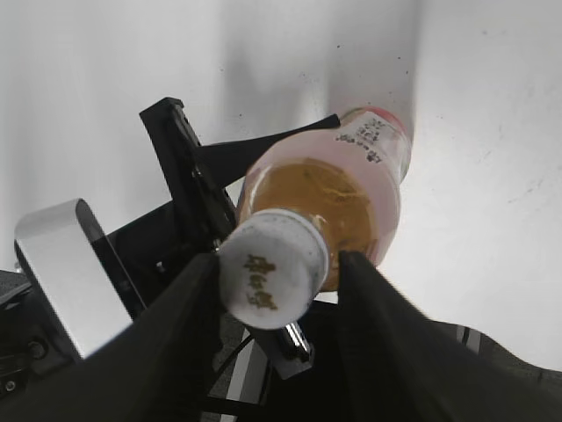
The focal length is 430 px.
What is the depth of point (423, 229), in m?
0.313
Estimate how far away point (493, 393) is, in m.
0.060
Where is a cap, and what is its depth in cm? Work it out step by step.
Location: (273, 280)
Edges: (237, 319), (302, 217)
Span in the image = sqrt((302 - 237)^2 + (319 - 217)^2) = 121 px
True span ≈ 3.1 cm
Distance = focal length * true span / span in the image = 430 * 3.1 / 121 = 11.0 cm
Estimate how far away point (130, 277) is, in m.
0.188
